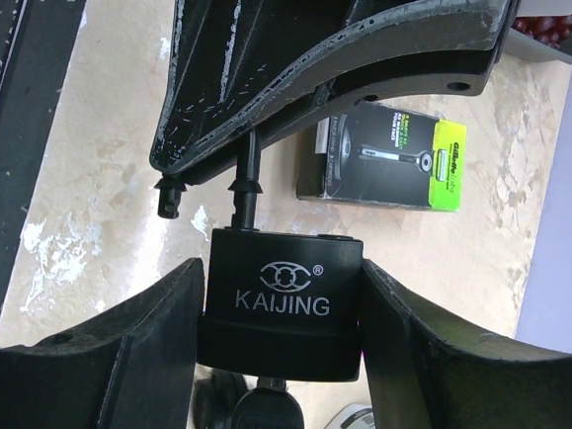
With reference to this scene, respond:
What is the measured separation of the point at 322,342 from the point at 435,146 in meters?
0.344

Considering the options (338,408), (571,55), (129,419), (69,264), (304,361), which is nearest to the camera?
(129,419)

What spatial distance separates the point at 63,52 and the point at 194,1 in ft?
0.801

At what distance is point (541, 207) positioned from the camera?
64.3cm

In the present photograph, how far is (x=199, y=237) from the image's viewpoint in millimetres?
378

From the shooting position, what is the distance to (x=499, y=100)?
57.4cm

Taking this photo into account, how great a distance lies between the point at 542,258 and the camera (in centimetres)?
62.9

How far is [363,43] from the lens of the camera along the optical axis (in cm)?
10.8

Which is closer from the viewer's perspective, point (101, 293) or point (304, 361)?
point (304, 361)

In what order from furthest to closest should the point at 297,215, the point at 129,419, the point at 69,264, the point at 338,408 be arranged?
the point at 338,408 → the point at 297,215 → the point at 69,264 → the point at 129,419

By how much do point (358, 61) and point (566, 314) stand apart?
64.4 cm

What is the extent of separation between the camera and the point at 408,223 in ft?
1.656

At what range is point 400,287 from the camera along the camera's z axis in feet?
0.362

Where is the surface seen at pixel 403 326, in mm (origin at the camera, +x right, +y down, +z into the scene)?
(26, 24, 84)

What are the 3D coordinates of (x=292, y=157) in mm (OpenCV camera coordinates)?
(7, -61, 419)

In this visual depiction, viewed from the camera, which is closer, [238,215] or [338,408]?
[238,215]

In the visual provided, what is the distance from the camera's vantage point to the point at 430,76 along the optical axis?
12.9 centimetres

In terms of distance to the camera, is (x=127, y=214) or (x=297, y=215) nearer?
(x=127, y=214)

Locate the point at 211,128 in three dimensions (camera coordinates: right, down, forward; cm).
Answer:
(-2.6, -3.0, 13.6)

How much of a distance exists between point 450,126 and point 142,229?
334 millimetres

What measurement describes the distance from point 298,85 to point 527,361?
0.101 meters

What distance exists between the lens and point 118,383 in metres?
0.066

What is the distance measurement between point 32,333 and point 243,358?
28.1 cm
